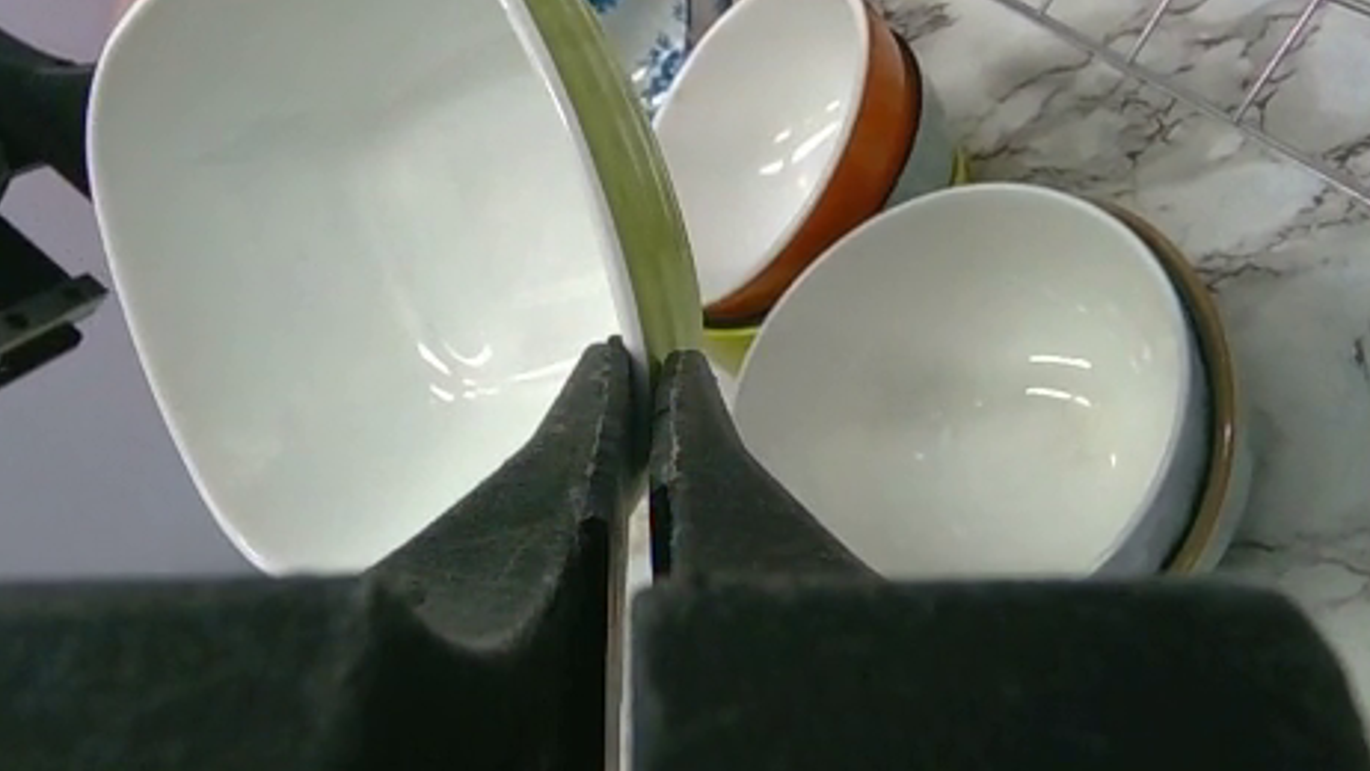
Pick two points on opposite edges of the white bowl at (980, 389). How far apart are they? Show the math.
Physical size ~ 12.1 cm
Edges: (739, 379), (1232, 379)
Size in pixels = 1232 - 739 = 493 px
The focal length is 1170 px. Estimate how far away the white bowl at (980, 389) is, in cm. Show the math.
Depth = focal length * physical size / size in pixels = 1170 * 12.1 / 493 = 28.7 cm
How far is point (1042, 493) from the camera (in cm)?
28.9
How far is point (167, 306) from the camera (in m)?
0.20
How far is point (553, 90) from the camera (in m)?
0.14
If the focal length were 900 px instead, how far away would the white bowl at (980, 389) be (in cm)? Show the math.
Depth = focal length * physical size / size in pixels = 900 * 12.1 / 493 = 22.1 cm
